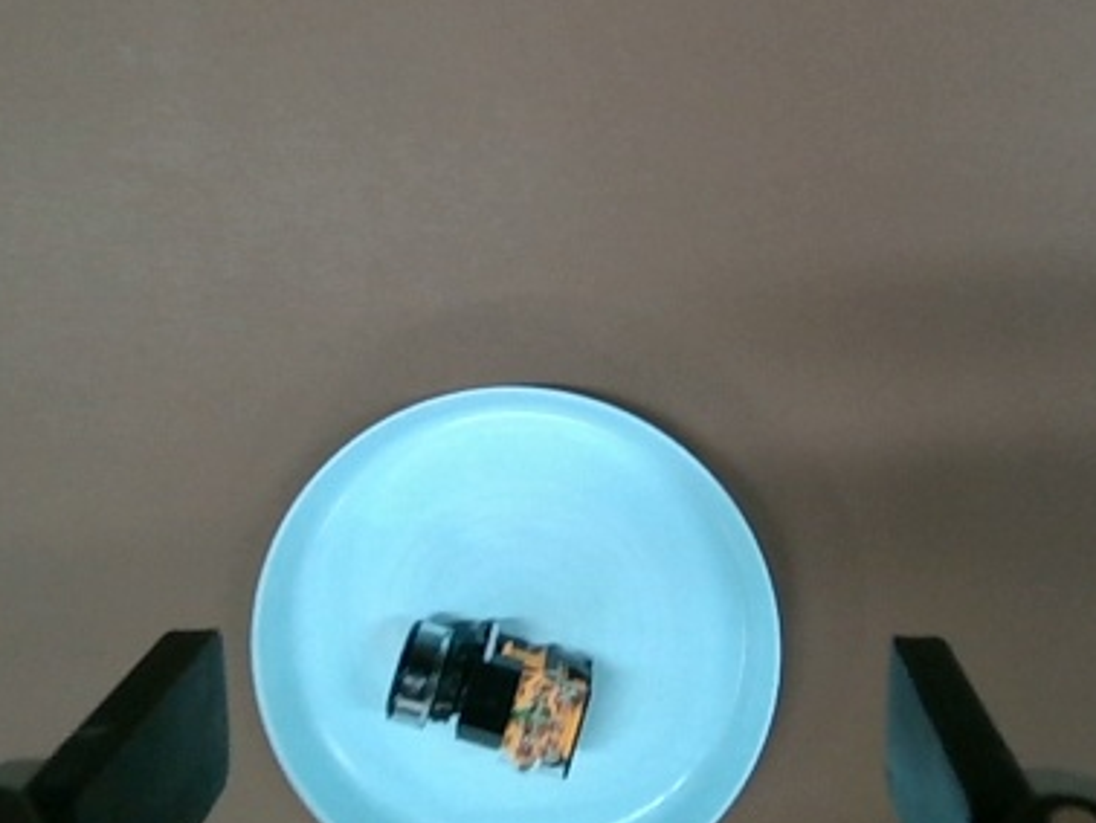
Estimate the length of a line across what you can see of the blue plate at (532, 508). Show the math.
Actual size ≈ 18.6 cm
Edges: (253, 649), (778, 649)
Size in the image = 778 - 253 = 525 px
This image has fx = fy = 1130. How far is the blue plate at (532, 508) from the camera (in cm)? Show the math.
Depth = focal length * actual size / size in the image = 1130 * 18.6 / 525 = 40.0 cm
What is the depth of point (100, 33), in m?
0.41
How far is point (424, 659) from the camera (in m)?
0.38
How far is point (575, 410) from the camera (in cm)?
39.6
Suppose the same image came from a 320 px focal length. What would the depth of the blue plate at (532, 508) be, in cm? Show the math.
Depth = focal length * actual size / size in the image = 320 * 18.6 / 525 = 11.3 cm
